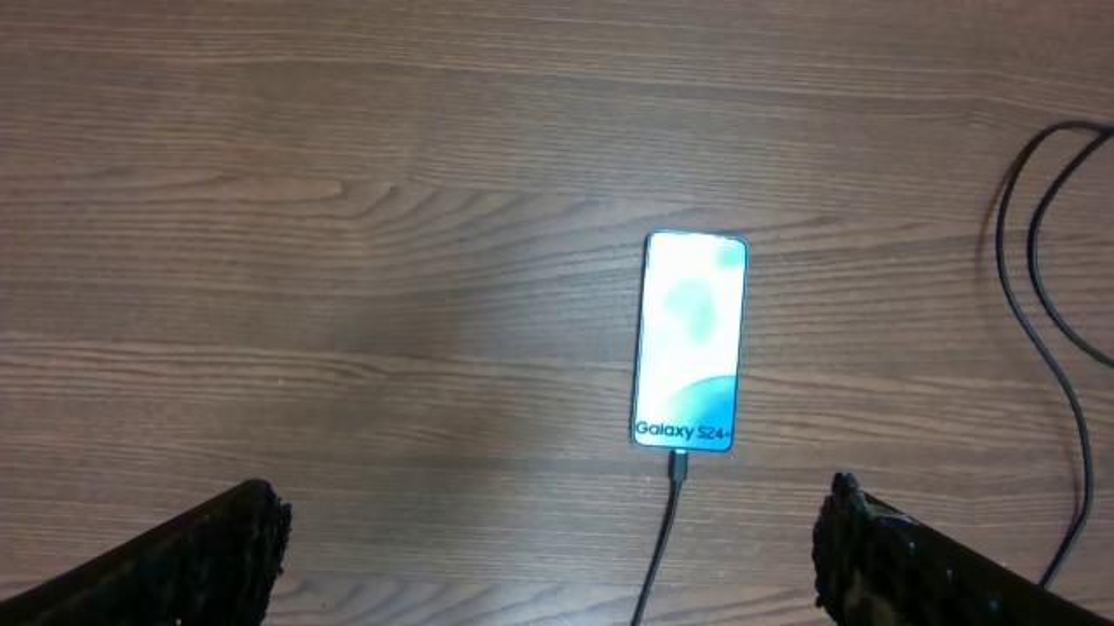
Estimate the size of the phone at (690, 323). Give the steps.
Physical size ≈ 15.8 cm
Endpoints: (681, 449), (698, 233)
Apparent size = √((698 - 681)² + (449 - 233)²) = 217 px
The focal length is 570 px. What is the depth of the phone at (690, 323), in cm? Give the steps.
Distance = focal length × physical size / apparent size = 570 × 15.8 / 217 = 41.5 cm
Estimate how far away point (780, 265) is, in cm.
42.7
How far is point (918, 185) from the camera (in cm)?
43.8
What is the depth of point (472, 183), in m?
0.412
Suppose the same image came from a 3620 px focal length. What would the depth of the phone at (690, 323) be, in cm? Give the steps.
Distance = focal length × physical size / apparent size = 3620 × 15.8 / 217 = 263.6 cm
